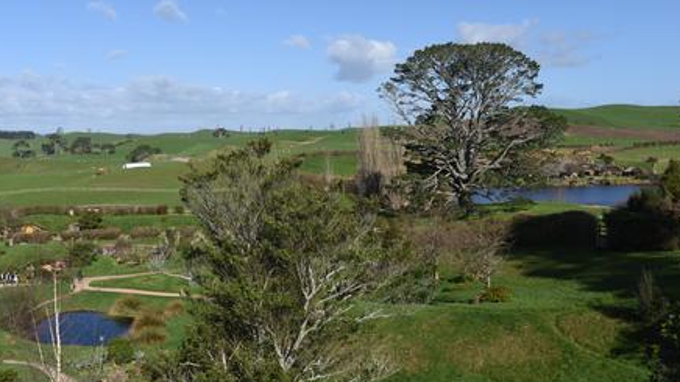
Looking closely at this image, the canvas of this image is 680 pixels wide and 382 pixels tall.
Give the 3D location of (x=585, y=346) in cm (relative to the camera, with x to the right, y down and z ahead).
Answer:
(1043, 660, 2727)

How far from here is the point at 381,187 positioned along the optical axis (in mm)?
66083

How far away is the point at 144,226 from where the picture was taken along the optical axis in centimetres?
7447

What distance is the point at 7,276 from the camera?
5607 cm

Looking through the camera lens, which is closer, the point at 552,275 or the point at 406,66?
the point at 552,275

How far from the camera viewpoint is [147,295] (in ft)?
157

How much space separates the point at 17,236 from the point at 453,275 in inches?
2036

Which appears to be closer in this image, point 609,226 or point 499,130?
point 609,226

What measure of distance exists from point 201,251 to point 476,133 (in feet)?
105

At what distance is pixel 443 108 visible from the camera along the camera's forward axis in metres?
52.2

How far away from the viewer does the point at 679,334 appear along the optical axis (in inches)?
533

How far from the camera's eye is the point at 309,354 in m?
19.6

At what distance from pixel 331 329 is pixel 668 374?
9543 millimetres

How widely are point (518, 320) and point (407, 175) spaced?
2521 centimetres

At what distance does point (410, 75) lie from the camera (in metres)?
51.9

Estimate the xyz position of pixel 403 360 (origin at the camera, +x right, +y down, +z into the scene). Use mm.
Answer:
(2873, 7713, 29273)

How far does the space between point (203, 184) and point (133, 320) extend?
55.4 feet

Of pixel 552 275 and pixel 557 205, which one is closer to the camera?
pixel 552 275

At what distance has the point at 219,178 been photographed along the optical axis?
33.0 metres

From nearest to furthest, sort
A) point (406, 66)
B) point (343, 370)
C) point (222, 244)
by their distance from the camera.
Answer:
point (343, 370), point (222, 244), point (406, 66)

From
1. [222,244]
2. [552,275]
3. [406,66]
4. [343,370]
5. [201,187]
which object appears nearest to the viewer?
[343,370]

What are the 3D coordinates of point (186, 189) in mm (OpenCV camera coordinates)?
(-7853, -92, 32389)

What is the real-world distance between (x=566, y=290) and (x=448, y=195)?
18562 millimetres
